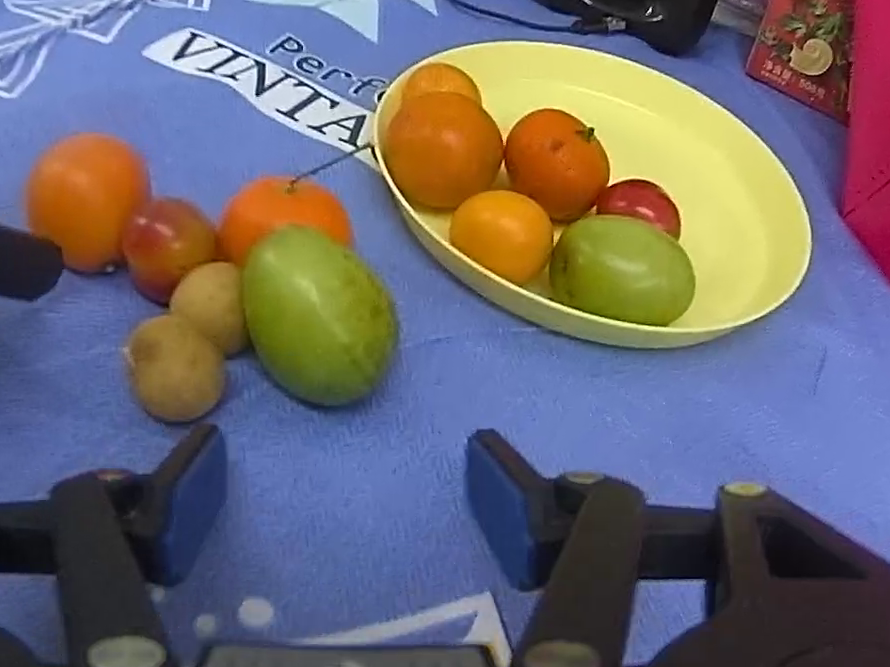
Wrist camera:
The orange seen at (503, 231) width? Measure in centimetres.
3.4 centimetres

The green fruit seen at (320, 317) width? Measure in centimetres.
4.6 centimetres

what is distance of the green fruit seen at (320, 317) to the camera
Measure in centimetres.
18.0 centimetres

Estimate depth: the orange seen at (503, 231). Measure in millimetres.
229 millimetres

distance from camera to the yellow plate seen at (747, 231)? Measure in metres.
0.279 metres

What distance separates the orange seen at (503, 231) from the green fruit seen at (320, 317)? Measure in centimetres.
7.8 centimetres

